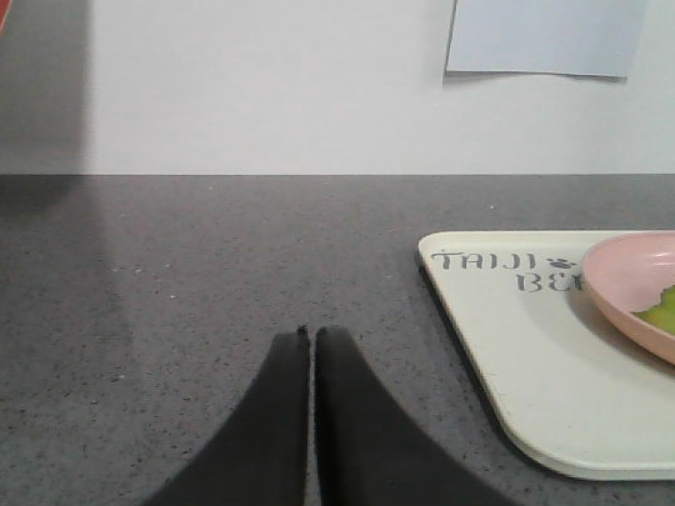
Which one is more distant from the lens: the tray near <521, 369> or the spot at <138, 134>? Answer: spot at <138, 134>
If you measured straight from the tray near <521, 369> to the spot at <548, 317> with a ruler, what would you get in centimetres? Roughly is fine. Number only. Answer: 7
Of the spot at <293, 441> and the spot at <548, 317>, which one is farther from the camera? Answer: spot at <548, 317>
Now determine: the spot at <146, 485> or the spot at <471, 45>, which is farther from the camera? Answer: spot at <471, 45>
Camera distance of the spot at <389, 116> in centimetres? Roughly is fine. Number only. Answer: 69
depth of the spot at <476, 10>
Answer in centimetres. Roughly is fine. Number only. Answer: 64
